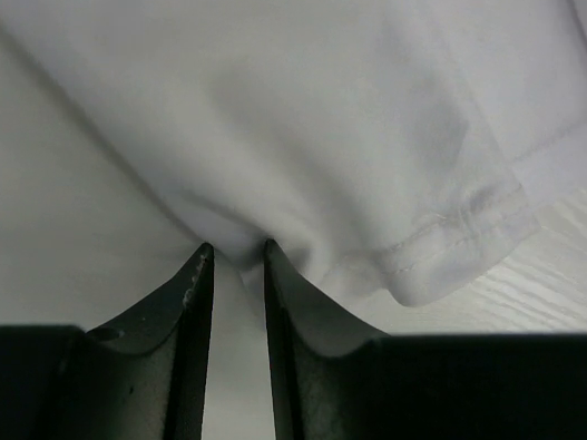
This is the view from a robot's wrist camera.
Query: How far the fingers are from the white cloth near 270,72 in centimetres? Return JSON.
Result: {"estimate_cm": 6.0}
